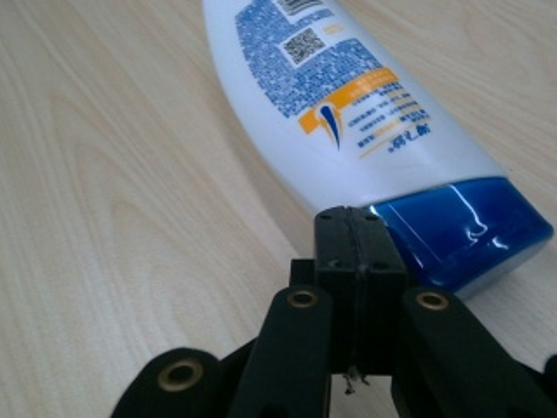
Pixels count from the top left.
Calculate the distance from the spot at x=54, y=129 to the spot at x=326, y=148. Use millimetres.
My estimate is 143 mm.

Distance of the spot at x=42, y=23 from the lens in millimetres?
Approximately 238 mm.

Find the blue cap and give the pixel. Write n/a for anything that's not in the picture.
x=460, y=230

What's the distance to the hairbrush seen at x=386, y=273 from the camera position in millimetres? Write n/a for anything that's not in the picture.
n/a

